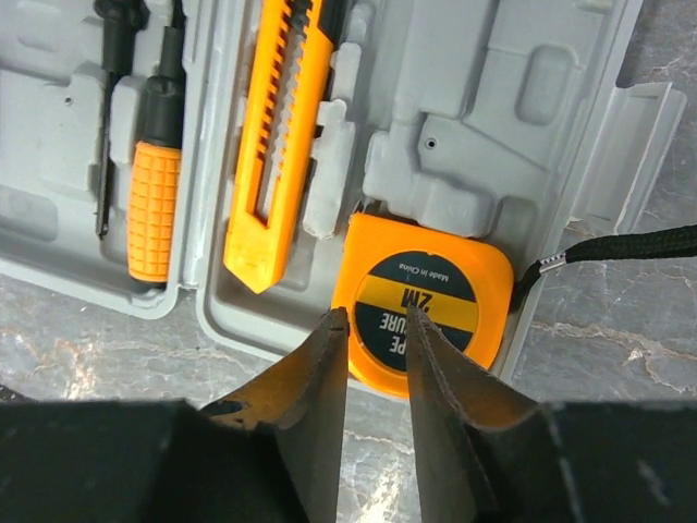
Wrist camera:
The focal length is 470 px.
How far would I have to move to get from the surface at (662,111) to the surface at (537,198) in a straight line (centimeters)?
4.7
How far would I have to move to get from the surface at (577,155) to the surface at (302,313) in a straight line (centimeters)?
11.3
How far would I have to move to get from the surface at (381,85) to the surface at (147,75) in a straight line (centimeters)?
8.9
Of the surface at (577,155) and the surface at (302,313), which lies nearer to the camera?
surface at (577,155)
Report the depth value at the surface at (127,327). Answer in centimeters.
22.6
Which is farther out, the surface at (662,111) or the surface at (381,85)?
surface at (381,85)
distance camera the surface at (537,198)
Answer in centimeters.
15.7
